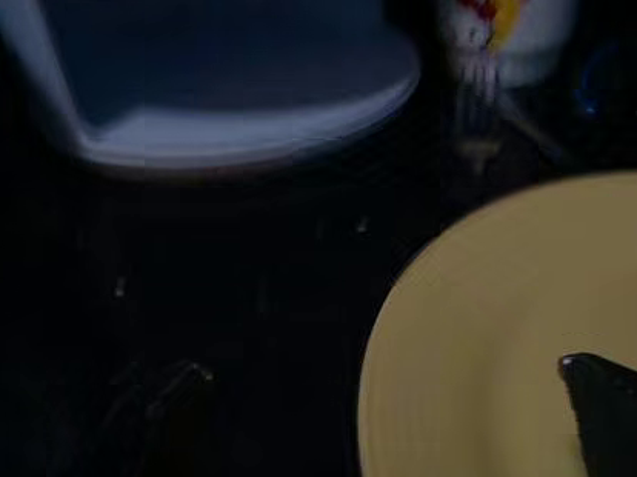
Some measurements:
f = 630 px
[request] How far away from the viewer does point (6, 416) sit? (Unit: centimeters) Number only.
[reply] 19.2
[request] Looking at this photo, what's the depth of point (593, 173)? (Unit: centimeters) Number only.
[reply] 28.4
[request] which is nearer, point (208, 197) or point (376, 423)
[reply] point (376, 423)
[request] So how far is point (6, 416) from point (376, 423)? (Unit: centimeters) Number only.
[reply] 11.7
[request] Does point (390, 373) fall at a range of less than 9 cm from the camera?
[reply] no
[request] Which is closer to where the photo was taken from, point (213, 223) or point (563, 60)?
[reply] point (213, 223)
